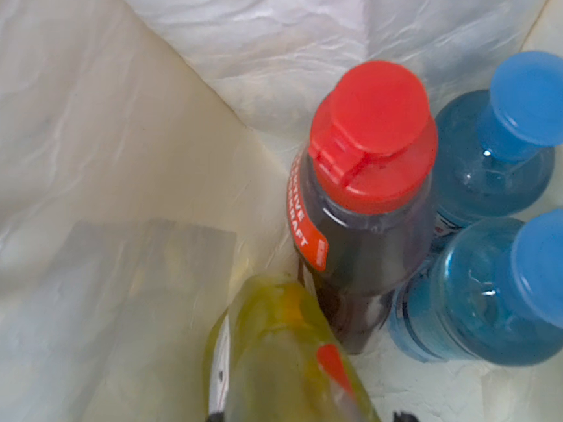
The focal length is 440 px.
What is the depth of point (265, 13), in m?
0.126
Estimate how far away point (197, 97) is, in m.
0.161
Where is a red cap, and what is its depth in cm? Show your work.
Pixel: (374, 131)
Opposite edges: (325, 98), (425, 179)
Apparent size = sqrt((425 - 325)**2 + (179 - 98)**2) = 129 px
Physical size ~ 2.9 cm
Depth = focal length * physical size / apparent size = 440 * 2.9 / 129 = 9.9 cm
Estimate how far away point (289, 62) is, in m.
0.149
